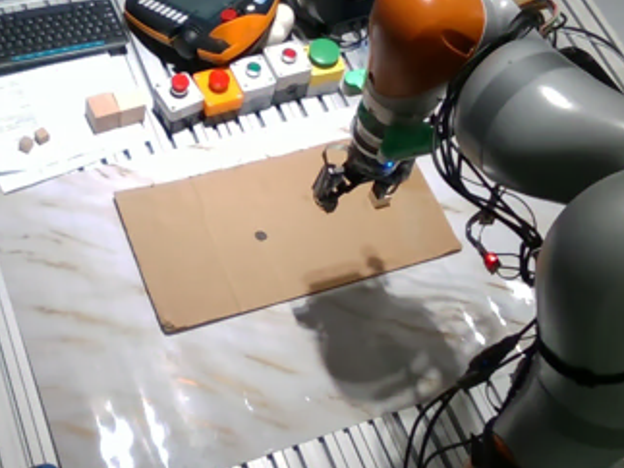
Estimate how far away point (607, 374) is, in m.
0.787
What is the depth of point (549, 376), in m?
0.861
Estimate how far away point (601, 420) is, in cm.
83.9
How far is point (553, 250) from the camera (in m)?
0.744
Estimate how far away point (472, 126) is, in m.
0.879
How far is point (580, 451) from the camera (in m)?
0.872
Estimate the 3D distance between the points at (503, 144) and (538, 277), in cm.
14.7
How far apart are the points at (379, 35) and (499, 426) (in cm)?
45.7
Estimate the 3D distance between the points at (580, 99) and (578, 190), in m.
0.085
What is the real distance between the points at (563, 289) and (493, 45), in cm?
39.6
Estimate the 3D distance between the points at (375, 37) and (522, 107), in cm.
24.1
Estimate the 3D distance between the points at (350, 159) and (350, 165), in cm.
0.9
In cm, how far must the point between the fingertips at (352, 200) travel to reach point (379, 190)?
4.4
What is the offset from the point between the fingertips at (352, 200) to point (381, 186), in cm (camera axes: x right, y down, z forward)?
4.3, -2.0, -0.7
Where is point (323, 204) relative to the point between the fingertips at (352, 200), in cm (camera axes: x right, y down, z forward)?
-4.8, 1.0, -3.2
